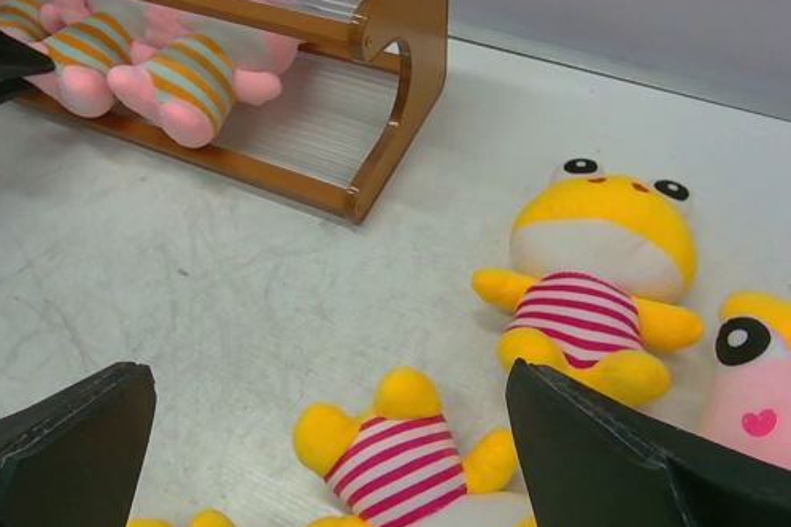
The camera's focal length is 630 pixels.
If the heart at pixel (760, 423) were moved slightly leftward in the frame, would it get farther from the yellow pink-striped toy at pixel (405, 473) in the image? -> no
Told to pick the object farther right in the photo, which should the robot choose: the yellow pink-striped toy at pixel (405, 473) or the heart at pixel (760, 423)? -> the heart
